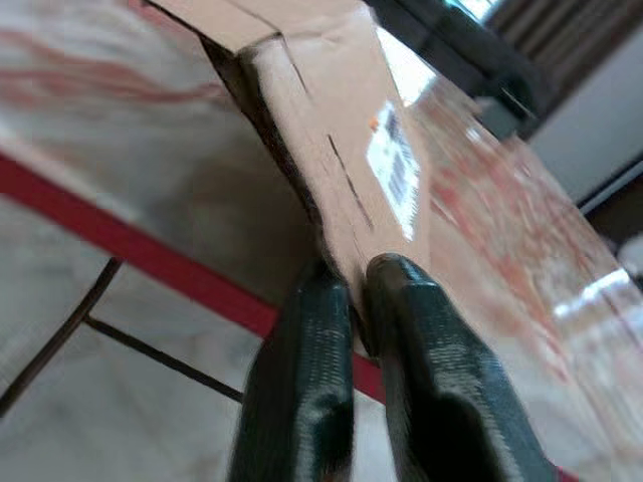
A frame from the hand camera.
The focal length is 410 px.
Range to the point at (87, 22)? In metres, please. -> 0.19 m
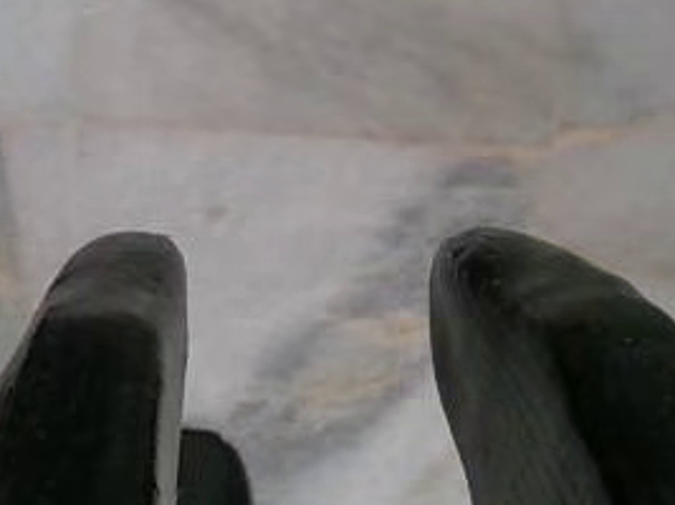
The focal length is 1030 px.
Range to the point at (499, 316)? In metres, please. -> 0.08 m
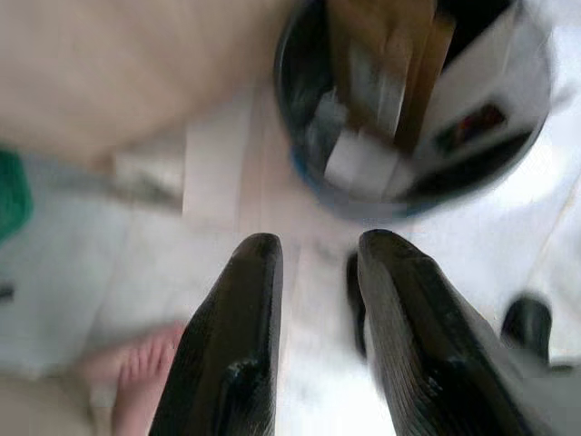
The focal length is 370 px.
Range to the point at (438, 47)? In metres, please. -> 0.36 m
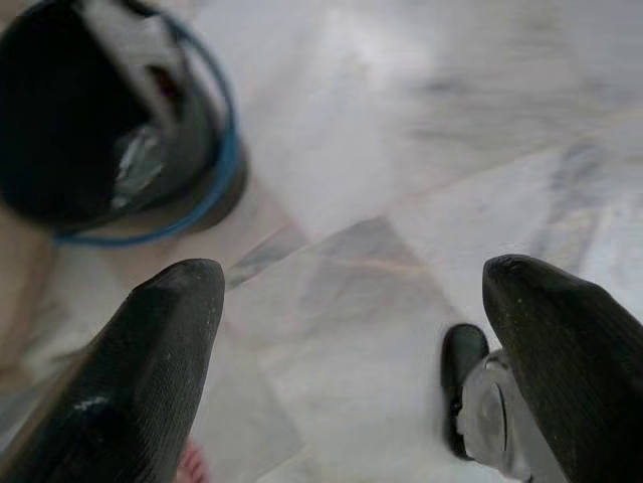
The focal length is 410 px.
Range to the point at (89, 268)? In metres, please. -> 0.83 m
